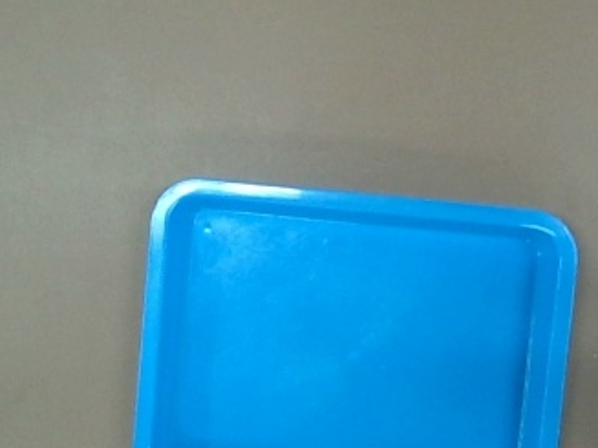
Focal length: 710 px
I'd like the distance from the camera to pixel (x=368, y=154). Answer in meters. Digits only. 0.575
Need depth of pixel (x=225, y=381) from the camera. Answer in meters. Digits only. 0.590
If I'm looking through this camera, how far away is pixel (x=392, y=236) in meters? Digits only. 0.572
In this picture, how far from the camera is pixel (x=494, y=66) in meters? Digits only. 0.562
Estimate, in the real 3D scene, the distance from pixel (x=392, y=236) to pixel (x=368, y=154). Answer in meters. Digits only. 0.070
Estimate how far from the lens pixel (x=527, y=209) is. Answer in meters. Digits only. 0.531
